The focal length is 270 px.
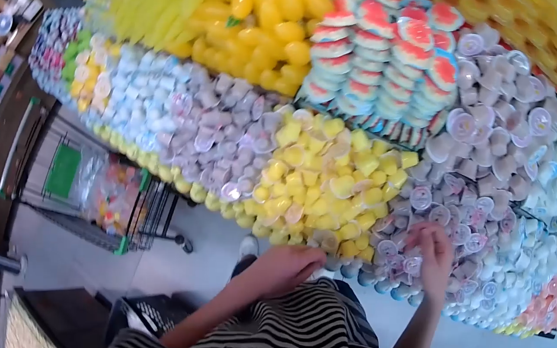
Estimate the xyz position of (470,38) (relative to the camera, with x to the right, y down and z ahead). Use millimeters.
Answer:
(367, -249, 356)

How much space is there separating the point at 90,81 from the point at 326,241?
2.841 feet

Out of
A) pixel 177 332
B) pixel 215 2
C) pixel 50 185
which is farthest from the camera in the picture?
pixel 50 185

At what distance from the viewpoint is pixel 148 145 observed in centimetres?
67.2

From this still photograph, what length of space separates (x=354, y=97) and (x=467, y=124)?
223 millimetres

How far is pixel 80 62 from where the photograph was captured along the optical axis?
0.68m

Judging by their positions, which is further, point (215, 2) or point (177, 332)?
point (215, 2)

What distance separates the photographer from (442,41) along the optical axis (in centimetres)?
38.2

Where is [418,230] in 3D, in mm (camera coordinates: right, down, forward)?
(239, 98, 405)

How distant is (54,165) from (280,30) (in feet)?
4.26

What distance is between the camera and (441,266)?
36.2cm

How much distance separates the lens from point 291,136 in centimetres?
57.1

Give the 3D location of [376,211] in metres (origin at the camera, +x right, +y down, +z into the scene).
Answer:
(0.217, 0.083, 0.558)

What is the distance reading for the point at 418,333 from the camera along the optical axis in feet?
1.22

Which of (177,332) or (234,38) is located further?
(234,38)

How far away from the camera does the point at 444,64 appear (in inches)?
14.44

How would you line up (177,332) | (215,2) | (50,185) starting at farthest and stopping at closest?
(50,185)
(215,2)
(177,332)

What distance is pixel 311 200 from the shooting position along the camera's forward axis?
58.7 centimetres

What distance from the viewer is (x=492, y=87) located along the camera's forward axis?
34.9 centimetres

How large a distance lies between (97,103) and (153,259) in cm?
114.3

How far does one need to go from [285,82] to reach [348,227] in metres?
0.34

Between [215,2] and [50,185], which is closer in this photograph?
[215,2]

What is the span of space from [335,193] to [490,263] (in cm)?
45.1
